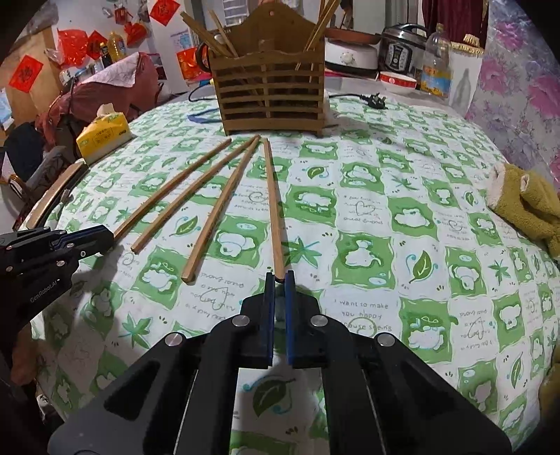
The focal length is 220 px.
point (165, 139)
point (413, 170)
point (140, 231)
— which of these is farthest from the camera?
point (165, 139)

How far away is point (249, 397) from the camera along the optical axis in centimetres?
8.4

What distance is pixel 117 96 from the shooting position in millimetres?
1050

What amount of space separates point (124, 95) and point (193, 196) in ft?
5.73

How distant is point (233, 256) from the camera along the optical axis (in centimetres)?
14.8

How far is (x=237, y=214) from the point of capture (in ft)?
0.58

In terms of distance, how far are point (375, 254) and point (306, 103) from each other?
206mm

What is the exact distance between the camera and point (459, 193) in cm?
17.5

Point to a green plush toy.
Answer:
[525, 203]

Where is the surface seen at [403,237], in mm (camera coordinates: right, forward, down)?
(94, 145, 10)

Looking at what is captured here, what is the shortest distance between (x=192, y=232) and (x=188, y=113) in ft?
1.20

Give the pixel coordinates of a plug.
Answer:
(378, 100)

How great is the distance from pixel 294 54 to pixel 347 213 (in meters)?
0.19

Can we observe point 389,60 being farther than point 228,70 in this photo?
Yes

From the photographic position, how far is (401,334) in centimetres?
9.9

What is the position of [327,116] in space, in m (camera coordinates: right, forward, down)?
(0.075, 0.304, -0.170)

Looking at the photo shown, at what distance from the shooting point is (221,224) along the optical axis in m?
0.17

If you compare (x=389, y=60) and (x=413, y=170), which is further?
(x=389, y=60)

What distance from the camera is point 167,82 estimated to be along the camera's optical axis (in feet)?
6.46

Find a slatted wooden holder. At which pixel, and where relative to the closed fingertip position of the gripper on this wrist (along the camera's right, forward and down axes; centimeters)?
(270,95), offset (-1.4, 10.8, -20.0)
